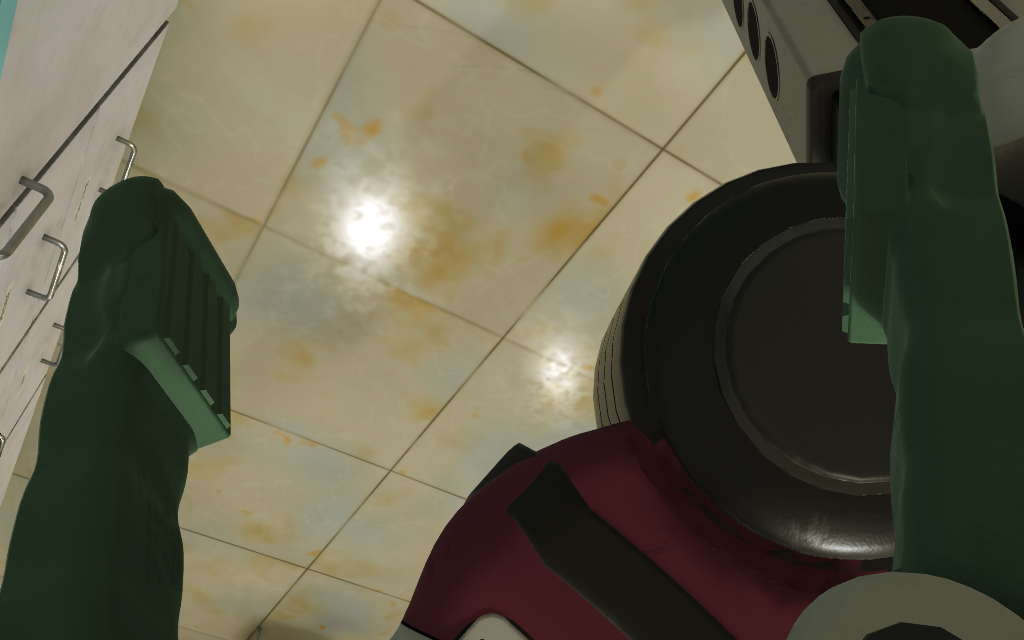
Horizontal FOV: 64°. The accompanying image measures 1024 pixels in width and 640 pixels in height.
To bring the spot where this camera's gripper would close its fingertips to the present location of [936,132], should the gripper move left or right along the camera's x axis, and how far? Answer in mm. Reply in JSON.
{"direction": "right", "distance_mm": 52}

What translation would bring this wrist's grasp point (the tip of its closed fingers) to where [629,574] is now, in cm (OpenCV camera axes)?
(2.6, 7.6, 4.1)

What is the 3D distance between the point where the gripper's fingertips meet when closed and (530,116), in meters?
1.49

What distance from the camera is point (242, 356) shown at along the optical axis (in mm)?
2022

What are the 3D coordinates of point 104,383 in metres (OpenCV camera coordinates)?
(-0.050, 0.008, 0.102)

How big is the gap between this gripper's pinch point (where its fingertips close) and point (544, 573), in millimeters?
88

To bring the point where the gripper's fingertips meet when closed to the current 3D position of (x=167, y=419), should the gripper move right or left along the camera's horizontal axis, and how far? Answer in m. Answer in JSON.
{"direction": "left", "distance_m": 0.045}

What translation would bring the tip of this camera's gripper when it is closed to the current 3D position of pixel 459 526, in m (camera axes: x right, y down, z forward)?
(-0.011, 0.069, 0.051)

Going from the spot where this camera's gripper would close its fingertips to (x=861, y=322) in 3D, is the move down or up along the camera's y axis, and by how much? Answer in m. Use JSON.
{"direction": "down", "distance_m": 0.023}

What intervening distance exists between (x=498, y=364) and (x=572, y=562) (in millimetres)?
1854

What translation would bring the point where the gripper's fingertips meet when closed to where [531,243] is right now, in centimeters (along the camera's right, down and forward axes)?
(4.3, -14.2, 164.8)

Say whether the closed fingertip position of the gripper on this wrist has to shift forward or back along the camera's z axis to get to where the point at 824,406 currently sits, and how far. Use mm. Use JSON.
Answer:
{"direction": "forward", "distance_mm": 41}

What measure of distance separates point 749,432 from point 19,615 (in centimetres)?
13.8

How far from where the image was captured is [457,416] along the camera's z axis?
7.071 feet

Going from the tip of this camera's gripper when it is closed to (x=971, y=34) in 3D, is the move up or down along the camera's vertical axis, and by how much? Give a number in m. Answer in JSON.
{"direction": "up", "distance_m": 0.187}

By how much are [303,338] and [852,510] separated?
189.2cm

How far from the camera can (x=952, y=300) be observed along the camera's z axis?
81 millimetres

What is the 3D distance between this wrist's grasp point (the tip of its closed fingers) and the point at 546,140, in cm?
151.9

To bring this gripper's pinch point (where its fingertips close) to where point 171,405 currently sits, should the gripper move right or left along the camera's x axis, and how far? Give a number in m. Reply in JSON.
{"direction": "left", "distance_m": 0.045}

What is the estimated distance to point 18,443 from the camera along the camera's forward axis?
202.9 cm
